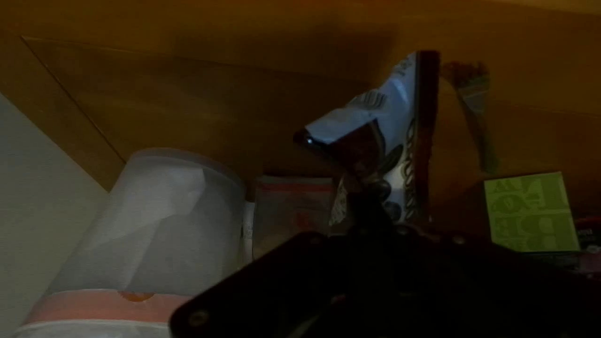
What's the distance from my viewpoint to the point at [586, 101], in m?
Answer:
0.258 m.
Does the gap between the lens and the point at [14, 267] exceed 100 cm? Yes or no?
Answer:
No.
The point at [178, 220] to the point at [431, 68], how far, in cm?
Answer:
29.6 cm.
